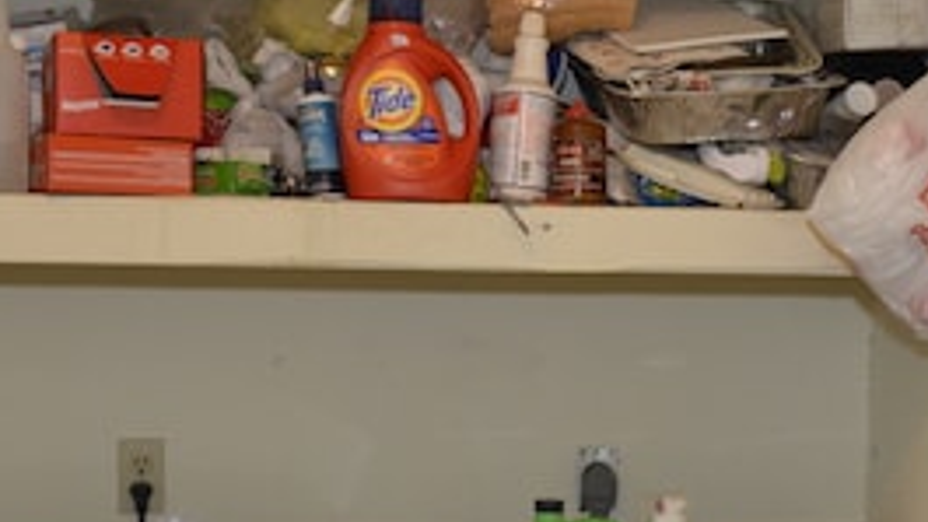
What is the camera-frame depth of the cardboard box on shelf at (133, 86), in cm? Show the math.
Edge pixels: (44, 80), (205, 91)
Real span across the view ≈ 18.3 cm
Apparent span = √((205 - 44)² + (91 - 80)²) = 161 px
Focal length ≈ 1730 px
Depth = focal length × real span / apparent span = 1730 × 18.3 / 161 = 196.6 cm
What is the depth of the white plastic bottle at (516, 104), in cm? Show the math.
Edge pixels: (530, 9), (516, 202)
Real span across the view ≈ 23.1 cm
Apparent span = √((530 - 516)² + (202 - 9)²) = 194 px
Depth = focal length × real span / apparent span = 1730 × 23.1 / 194 = 206.0 cm
